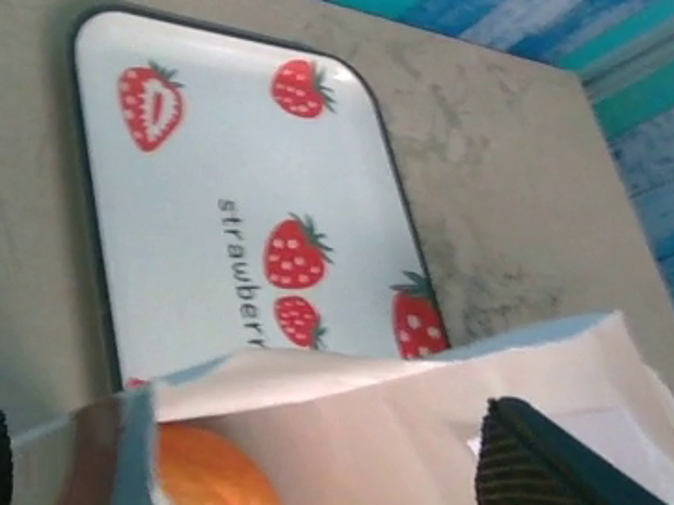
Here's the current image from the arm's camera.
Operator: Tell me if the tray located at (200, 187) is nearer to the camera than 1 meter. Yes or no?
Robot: Yes.
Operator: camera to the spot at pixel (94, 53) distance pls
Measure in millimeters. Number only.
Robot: 416
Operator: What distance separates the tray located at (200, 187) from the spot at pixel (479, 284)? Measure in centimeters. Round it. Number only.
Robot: 27
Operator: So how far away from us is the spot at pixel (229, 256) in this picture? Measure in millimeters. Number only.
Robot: 442
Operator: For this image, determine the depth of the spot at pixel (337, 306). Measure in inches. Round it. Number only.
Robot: 19
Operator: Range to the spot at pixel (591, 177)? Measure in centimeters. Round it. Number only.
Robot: 84
